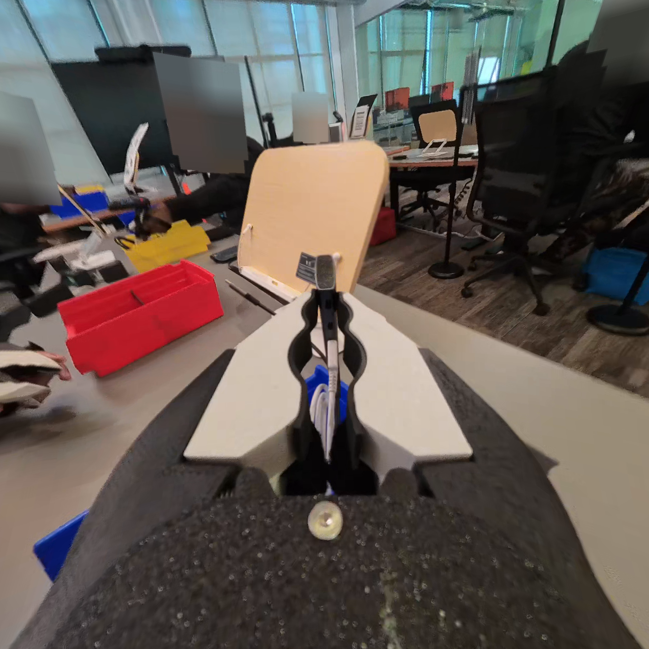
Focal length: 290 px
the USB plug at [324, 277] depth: 13.3 centimeters
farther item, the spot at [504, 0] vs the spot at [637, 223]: the spot at [504, 0]
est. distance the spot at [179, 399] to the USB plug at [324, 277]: 8.0 centimeters
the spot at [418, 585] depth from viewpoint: 4.2 centimeters
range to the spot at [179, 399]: 7.8 centimeters
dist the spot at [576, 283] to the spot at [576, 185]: 62.6 centimeters
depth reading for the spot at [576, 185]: 124.8 centimeters
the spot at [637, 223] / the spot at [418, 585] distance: 206.1 centimeters
